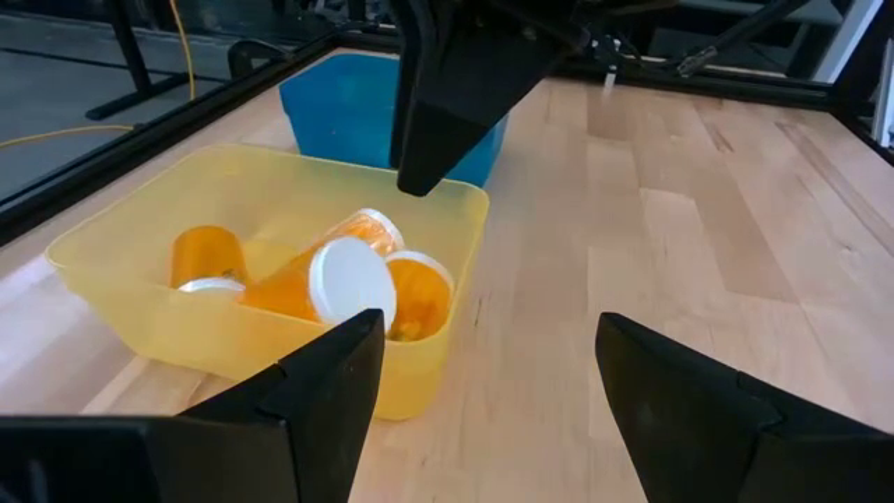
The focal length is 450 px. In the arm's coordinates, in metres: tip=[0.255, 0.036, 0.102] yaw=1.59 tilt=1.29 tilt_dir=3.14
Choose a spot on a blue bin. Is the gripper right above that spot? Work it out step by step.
Blue bin: pixel (345, 127)
Spot straight below the gripper: below the picture
Offset right in the picture ≈ -0.094 m
Offset up in the picture ≈ 0.289 m
Picture right, in the arm's axes = (cos(yaw), sin(yaw)) = (cos(1.59), sin(1.59)) = (-0.019, 1.000)
Picture up, in the arm's axes = (-sin(yaw), cos(yaw)) = (-1.000, -0.019)
Move = offset right × picture right + offset up × picture up = -0.094 × (-0.019, 1.000) + 0.289 × (-1.000, -0.019) = (-0.287, -0.099) m
Target = tip + move = (0.255, 0.036) + (-0.287, -0.099) = (-0.032, -0.063) m
Distance to move = √((-0.287)² + (-0.099)²) = 0.304 m
Lined up (within 0.02 m)? 0.304 ≥ 0.02, so no
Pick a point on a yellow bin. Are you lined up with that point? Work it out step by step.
Yellow bin: pixel (266, 193)
Spot straight below the gripper: below the picture
Offset right in the picture ≈ -0.131 m
Offset up in the picture ≈ 0.195 m
Picture right, in the arm's axes = (cos(yaw), sin(yaw)) = (cos(1.59), sin(1.59)) = (-0.019, 1.000)
Picture up, in the arm's axes = (-sin(yaw), cos(yaw)) = (-1.000, -0.019)
Move = offset right × picture right + offset up × picture up = -0.131 × (-0.019, 1.000) + 0.195 × (-1.000, -0.019) = (-0.193, -0.135) m
Target = tip + move = (0.255, 0.036) + (-0.193, -0.135) = (0.062, -0.099) m
Distance to move = √((-0.193)² + (-0.135)²) = 0.236 m
Lined up (within 0.02 m)? 0.236 ≥ 0.02, so no
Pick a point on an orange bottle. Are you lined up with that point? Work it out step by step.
Orange bottle: pixel (423, 281)
Spot straight below the gripper: below the picture
Offset right in the picture ≈ -0.019 m
Offset up in the picture ≈ 0.097 m
Picture right, in the arm's axes = (cos(yaw), sin(yaw)) = (cos(1.59), sin(1.59)) = (-0.019, 1.000)
Picture up, in the arm's axes = (-sin(yaw), cos(yaw)) = (-1.000, -0.019)
Move = offset right × picture right + offset up × picture up = -0.019 × (-0.019, 1.000) + 0.097 × (-1.000, -0.019) = (-0.097, -0.021) m
Target = tip + move = (0.255, 0.036) + (-0.097, -0.021) = (0.158, 0.015) m
Distance to move = √((-0.097)² + (-0.021)²) = 0.099 m
Lined up (within 0.02 m)? 0.099 ≥ 0.02, so no
